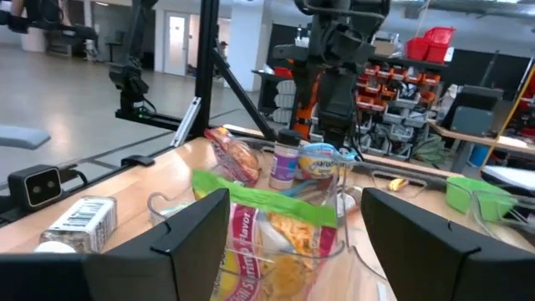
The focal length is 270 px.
The snack packet seen at (x=236, y=155) is how far from the camera?

19.0 in

Am I right that the snack packet seen at (x=236, y=155) is wider than 1 in? Yes or no?

yes

Straight-line distance, the purple label seen at (x=285, y=163) to the snack packet seen at (x=236, y=155)?

3.5 in

How far from the camera would you say the purple label is?

19.4 in

The snack packet seen at (x=236, y=155), length end to end?

5.0 in

